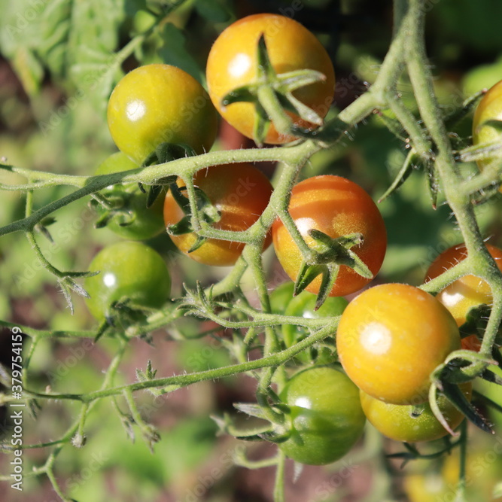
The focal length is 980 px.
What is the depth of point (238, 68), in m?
0.230
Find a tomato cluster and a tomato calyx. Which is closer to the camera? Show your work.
Tomato cluster: pixel (351, 244), depth ≈ 22.4 cm
Tomato calyx: pixel (275, 97), depth ≈ 20.2 cm
Depths: 20.2 < 22.4
Closer: tomato calyx
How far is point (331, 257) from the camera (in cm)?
22.0
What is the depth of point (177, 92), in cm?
24.3
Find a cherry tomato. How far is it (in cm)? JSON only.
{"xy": [283, 59], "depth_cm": 22.8}
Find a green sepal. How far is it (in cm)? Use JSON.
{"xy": [466, 408], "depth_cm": 20.1}
